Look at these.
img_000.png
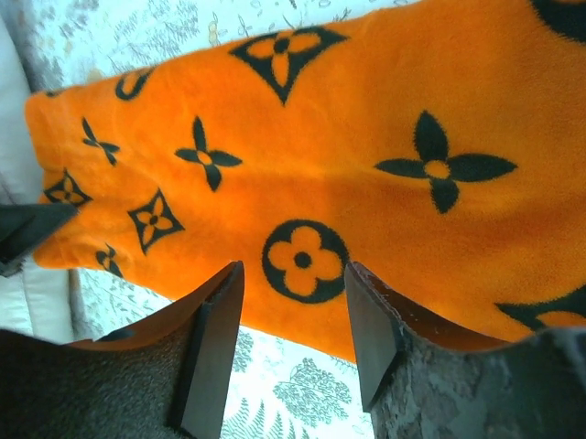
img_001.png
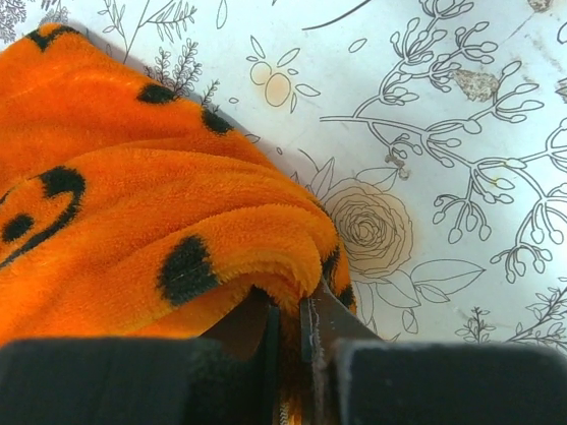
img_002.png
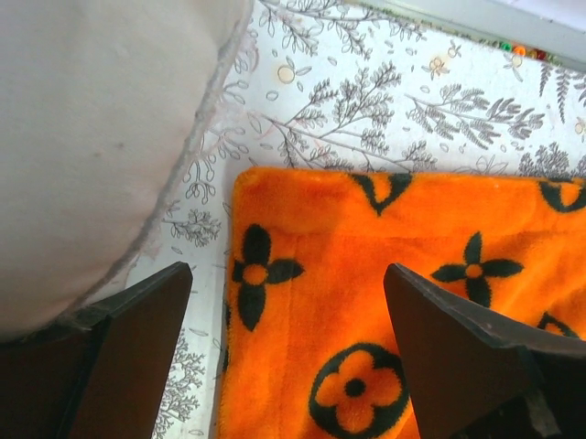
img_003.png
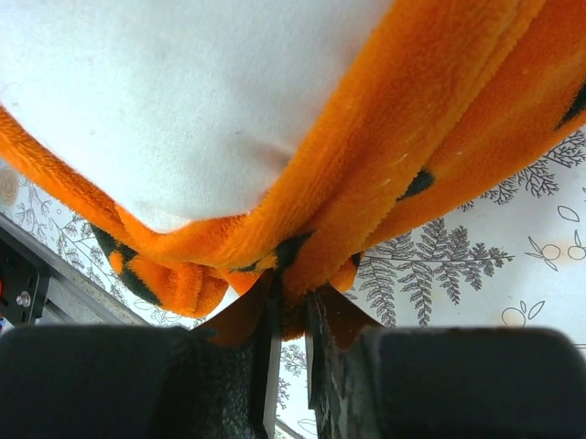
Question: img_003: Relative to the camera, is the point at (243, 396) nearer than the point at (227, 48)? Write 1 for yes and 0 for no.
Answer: 1

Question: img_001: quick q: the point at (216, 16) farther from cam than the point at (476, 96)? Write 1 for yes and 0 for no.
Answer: 1

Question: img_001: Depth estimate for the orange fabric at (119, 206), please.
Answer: ~128 mm.

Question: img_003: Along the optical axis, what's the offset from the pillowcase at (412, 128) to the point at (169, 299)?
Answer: ~69 mm.

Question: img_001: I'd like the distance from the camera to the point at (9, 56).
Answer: ~183 mm.

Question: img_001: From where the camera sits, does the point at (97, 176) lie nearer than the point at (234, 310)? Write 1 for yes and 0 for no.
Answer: 0

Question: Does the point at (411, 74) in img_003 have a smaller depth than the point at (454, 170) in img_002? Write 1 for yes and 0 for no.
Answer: 1

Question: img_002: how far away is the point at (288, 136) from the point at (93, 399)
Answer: ~147 mm.

